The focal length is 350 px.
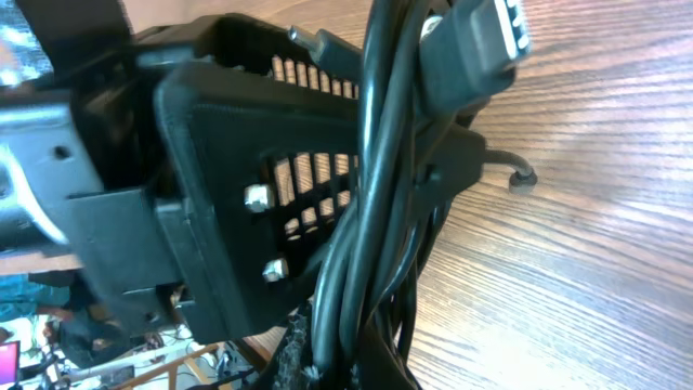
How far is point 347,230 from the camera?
0.072 m

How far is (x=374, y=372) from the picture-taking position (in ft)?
0.199

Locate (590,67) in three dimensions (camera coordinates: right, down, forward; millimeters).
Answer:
(197, -100, 277)

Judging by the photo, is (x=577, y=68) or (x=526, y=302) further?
(x=526, y=302)

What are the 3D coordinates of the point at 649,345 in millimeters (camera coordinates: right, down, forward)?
(218, 108, 248)

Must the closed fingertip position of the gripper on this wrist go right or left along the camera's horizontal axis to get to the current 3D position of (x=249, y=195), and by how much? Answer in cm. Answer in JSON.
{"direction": "left", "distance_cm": 2.0}

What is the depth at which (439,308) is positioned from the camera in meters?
0.362

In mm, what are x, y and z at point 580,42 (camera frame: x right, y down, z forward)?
(192, -122, 282)

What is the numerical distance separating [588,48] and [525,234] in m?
0.159

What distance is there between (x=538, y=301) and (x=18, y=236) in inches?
13.23

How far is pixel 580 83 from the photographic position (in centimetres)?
28.1

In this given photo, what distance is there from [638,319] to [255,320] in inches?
11.61

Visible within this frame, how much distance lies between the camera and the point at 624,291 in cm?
25.8

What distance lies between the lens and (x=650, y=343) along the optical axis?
0.248m

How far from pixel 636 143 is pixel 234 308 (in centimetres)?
30.3

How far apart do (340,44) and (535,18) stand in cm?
25.5

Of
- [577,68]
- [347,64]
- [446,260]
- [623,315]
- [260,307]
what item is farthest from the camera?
[446,260]

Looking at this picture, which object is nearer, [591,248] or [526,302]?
[591,248]

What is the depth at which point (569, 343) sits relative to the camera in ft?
0.924

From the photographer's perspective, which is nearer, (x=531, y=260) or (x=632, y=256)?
(x=632, y=256)

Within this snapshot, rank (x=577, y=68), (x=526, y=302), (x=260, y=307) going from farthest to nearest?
(x=526, y=302) → (x=577, y=68) → (x=260, y=307)

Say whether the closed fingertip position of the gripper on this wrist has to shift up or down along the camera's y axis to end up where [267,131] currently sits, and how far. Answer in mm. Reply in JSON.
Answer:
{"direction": "up", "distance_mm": 46}

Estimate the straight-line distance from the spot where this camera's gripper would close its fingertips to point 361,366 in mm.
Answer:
33

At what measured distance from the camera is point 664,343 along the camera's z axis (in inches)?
9.57

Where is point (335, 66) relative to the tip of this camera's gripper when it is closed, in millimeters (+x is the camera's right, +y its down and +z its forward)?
(-3, -86, 47)

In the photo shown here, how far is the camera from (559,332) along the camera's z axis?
28.7cm

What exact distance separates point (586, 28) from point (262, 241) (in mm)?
324
